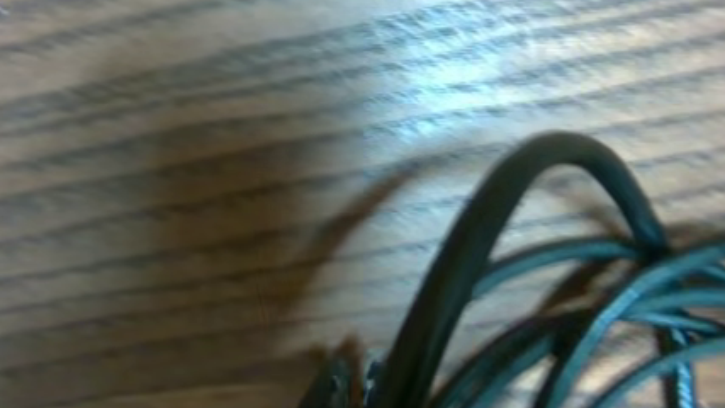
Along the viewing direction, how far away is the surface at (680, 357) in centimeters?

10.7

Q: distance between the surface at (680, 357) and the surface at (606, 213) in centimeters?

3.2

Is the surface at (708, 109) more distant from the camera than 22cm? Answer yes or no.

no

Can you tell if the surface at (265, 315) is more than 20cm away from the camera? Answer yes or no.

no

I want to know how far the surface at (471, 400) is from the camera. Answer in centimeters.

10.5

Checking: how far is the surface at (197, 43) from my camera right now in centimeters?

9.5

depth of the surface at (606, 213)
Answer in centimeters.

10.6

How much distance separates the camera from the surface at (370, 262) in centimeters?

10.2

